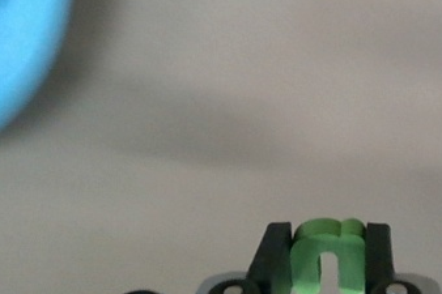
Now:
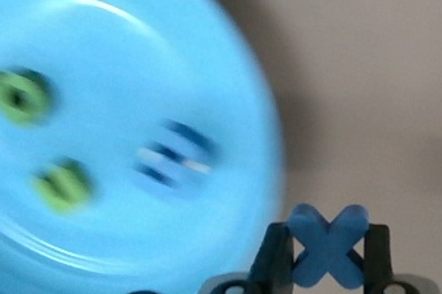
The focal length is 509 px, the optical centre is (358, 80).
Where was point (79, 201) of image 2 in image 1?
out of view
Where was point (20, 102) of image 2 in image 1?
out of view
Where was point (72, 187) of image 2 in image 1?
out of view
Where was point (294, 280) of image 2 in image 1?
on the gripper
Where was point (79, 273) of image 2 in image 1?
out of view
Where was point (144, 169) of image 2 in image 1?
out of view
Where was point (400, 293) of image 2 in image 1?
on the gripper
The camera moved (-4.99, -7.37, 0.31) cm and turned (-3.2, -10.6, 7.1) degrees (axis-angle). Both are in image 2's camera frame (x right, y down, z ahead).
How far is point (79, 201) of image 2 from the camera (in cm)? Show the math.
Match in image 1: out of view, so can't triangulate
Depth ~ 24.3 cm
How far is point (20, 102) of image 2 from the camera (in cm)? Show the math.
Match in image 1: out of view, so can't triangulate
Depth ~ 23.2 cm
